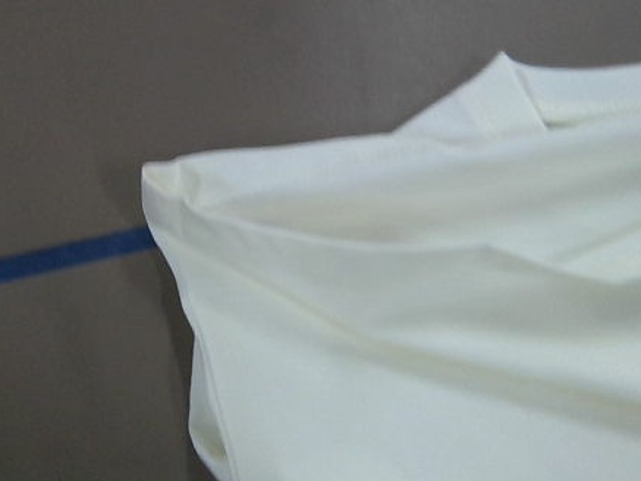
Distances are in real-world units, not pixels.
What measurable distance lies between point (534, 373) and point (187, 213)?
14.0cm

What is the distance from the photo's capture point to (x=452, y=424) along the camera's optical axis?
0.816ft

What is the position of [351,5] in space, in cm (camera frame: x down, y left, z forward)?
(-10.2, -1.3, 30.0)

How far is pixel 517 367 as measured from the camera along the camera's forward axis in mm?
253

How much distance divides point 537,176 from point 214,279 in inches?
5.23

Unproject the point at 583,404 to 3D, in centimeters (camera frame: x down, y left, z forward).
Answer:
(5.9, -9.4, 25.4)

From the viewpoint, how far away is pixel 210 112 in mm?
278

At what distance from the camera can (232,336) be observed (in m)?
0.25

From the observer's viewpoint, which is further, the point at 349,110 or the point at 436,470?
the point at 349,110

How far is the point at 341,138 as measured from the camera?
280mm

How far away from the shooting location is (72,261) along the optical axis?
0.830 feet

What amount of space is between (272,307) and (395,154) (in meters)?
0.08

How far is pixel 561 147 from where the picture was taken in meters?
0.28

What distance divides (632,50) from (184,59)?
0.20 meters

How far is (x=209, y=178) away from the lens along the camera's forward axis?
25.9cm

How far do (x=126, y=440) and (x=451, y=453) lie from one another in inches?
4.53

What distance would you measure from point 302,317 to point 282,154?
65mm

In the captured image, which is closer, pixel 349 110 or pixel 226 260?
pixel 226 260

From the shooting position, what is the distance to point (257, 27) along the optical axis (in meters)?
0.29

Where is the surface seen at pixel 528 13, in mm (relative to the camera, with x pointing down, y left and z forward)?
(-100, -91, 310)

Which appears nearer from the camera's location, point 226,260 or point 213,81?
point 226,260
